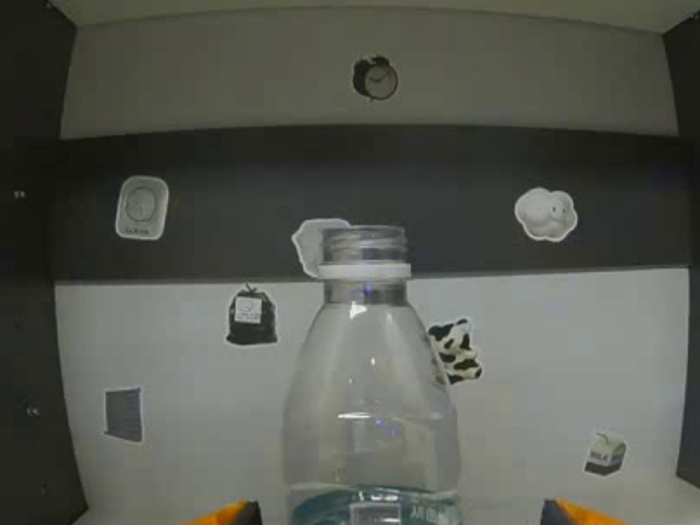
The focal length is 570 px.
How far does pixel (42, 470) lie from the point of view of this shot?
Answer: Around 316 mm
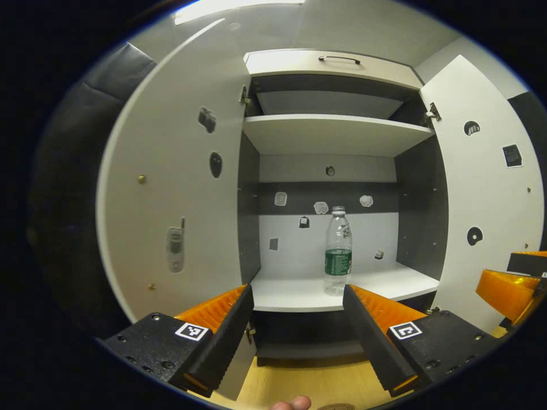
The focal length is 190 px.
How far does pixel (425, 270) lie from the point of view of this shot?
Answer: Around 340 mm
